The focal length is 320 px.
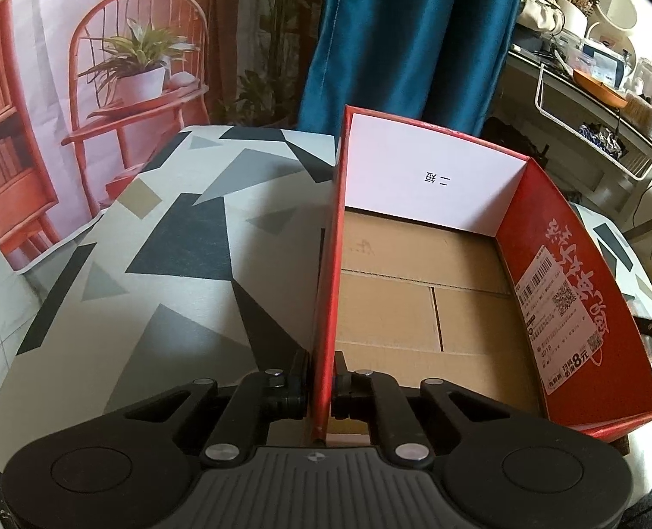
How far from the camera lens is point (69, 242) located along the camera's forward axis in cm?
70.9

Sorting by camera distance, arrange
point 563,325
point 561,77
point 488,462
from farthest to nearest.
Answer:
point 561,77 > point 563,325 > point 488,462

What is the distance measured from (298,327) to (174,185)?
256mm

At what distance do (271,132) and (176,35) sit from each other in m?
0.555

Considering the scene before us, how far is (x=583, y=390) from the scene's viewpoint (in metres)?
0.169

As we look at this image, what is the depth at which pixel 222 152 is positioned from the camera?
444 millimetres

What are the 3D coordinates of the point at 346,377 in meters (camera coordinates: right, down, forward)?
(0.007, 0.039, 0.108)

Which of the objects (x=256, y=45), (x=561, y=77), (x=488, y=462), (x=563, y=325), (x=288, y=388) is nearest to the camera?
(x=488, y=462)

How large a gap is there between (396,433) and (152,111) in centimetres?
98.6

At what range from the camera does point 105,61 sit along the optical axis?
0.545m

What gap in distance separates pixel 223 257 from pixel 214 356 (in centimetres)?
10.3

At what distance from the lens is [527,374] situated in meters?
0.236

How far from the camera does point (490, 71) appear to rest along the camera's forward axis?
1.509 feet

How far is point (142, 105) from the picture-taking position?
2.353 ft

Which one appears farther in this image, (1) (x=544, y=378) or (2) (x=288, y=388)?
(1) (x=544, y=378)

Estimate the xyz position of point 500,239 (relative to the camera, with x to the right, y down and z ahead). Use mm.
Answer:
(203, -31, 337)

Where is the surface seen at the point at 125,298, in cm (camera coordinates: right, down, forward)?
(-17.5, 2.8, 24.2)

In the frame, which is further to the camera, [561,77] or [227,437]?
[561,77]

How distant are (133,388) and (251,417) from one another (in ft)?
0.575

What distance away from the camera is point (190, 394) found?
0.266 ft

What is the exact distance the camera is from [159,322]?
0.764 ft

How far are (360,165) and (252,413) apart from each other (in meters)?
0.280
